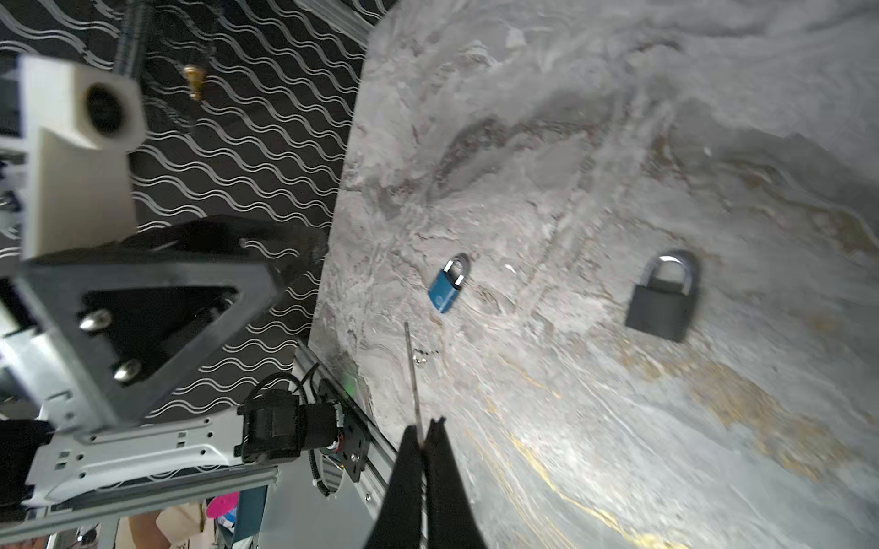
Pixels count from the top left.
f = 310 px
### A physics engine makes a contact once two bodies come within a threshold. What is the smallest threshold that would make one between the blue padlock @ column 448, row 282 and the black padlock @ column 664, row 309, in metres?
0.166

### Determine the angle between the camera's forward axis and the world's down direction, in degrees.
50

